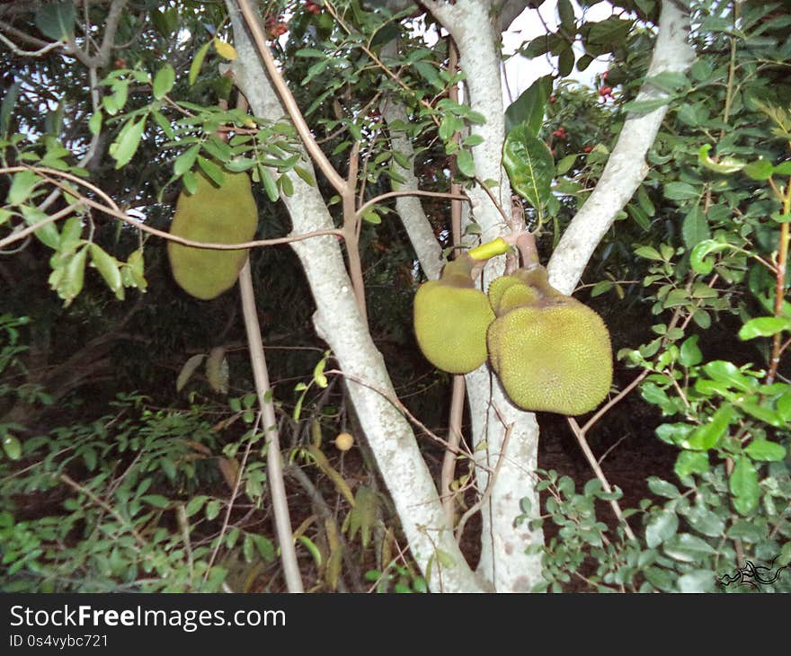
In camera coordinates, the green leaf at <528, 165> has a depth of 164.3 cm.
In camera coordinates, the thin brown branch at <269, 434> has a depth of 190.4 cm.
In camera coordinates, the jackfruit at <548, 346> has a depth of 156.0 cm.
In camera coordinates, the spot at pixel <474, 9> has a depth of 172.3 cm.
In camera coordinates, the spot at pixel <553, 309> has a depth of 158.8 cm.
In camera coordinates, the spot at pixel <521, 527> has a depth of 175.7 cm.
